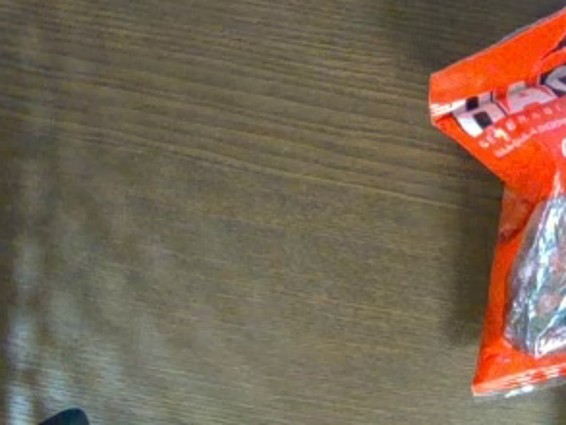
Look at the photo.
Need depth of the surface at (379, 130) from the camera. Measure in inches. Somewhere near 11.0 in.
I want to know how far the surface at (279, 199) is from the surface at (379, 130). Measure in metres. approx 0.056 m
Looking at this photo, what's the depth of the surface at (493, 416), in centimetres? Estimated at 27.9 cm.
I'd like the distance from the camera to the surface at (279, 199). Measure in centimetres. Around 29.5 cm.
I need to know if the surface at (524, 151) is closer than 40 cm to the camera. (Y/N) Y
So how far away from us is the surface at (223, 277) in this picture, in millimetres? It's about 306 mm away.
